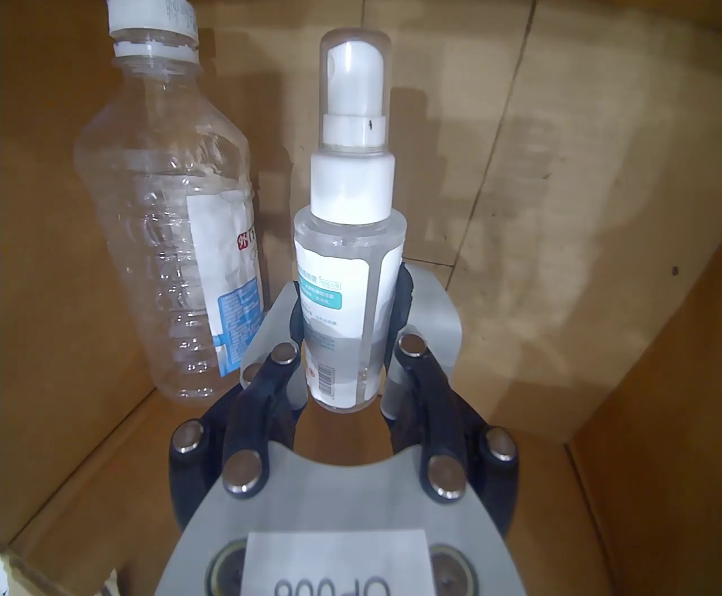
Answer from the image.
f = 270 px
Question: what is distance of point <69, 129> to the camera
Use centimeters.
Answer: 10.2 centimeters

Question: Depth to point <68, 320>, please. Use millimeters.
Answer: 119 millimeters

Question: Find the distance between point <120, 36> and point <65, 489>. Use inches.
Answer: 7.9 inches

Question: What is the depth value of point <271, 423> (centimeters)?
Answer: 7.0 centimeters

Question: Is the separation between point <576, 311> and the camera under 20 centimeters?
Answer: Yes

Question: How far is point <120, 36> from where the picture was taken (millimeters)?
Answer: 87 millimeters

